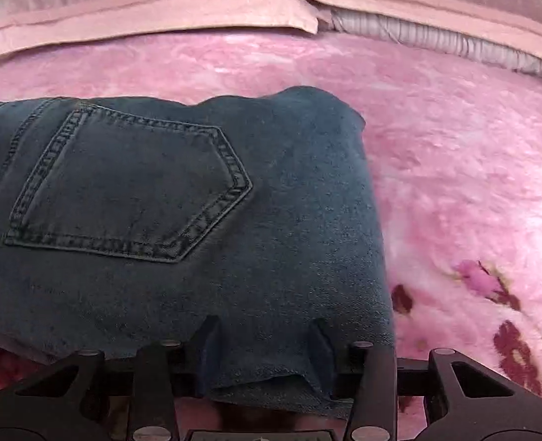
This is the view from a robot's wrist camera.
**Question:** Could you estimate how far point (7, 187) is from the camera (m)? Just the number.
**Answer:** 0.157

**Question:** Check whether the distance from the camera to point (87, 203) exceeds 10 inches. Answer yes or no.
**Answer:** no

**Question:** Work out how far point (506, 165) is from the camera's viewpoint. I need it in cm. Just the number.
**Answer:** 34.3

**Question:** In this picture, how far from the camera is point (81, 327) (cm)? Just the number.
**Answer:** 13.0

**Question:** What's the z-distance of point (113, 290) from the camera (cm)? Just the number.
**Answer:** 13.7

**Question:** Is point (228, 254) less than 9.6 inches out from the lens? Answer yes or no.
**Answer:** yes

